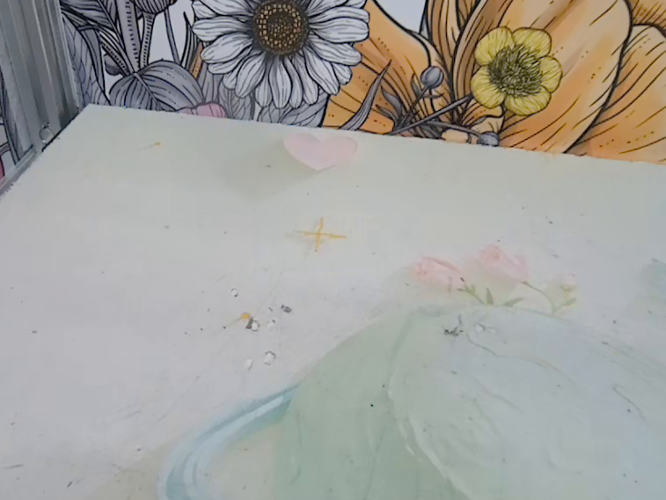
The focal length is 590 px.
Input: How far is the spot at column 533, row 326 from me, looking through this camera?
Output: It's 29.3 cm away.
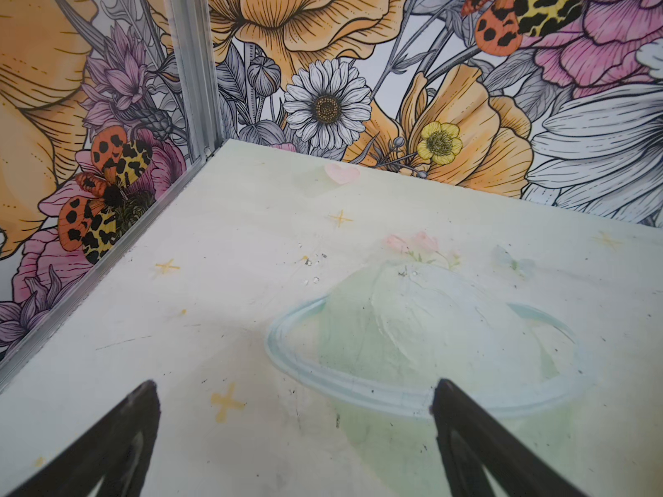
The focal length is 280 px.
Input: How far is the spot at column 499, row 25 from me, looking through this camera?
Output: It's 31.4 cm away.
